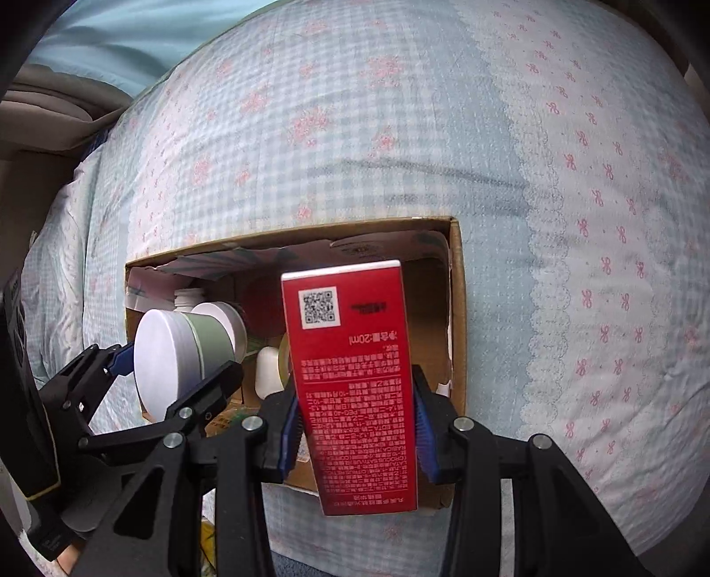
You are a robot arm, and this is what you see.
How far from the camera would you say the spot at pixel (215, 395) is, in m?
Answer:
About 0.116 m.
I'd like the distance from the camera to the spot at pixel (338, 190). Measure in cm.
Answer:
Looks like 22.8 cm.
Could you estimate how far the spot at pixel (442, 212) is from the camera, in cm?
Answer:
19.9 cm.
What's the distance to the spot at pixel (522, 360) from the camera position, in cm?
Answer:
That's 18.1 cm.
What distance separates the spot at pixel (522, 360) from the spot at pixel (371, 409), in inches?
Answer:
My estimate is 6.0 in.
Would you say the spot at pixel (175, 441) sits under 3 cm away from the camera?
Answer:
no
